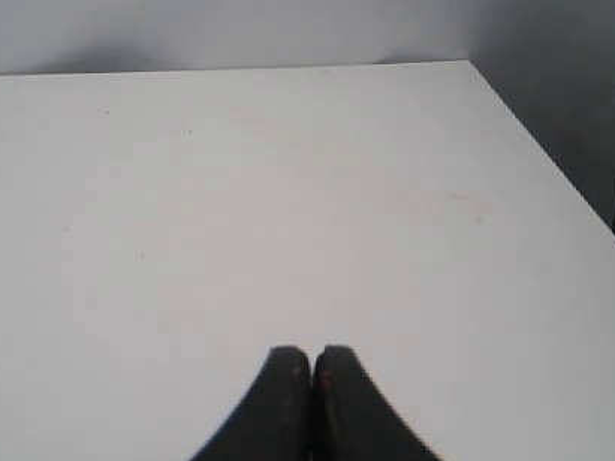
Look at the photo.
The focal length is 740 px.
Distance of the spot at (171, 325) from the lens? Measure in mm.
Approx. 398 millimetres.
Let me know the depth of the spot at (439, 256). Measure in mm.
Approx. 455 millimetres.
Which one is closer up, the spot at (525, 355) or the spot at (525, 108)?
The spot at (525, 355).
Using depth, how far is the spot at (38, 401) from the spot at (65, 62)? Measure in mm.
Approx. 431 millimetres.
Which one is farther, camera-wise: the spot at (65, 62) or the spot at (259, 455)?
The spot at (65, 62).
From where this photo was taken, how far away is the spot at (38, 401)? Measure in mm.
Approx. 351 millimetres.
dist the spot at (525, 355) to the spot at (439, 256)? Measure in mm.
Approx. 93 millimetres.
